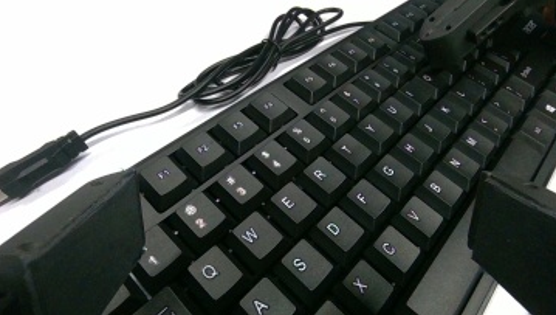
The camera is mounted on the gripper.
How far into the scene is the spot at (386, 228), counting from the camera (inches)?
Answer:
5.0 inches.
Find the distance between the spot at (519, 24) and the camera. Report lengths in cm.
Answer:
24.5 centimeters.
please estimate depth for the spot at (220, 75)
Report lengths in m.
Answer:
0.192 meters.
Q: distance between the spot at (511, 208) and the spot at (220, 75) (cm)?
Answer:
15.7 centimeters.
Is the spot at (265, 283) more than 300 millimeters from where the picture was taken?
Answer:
No.
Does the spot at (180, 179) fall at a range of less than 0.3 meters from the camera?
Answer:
Yes.
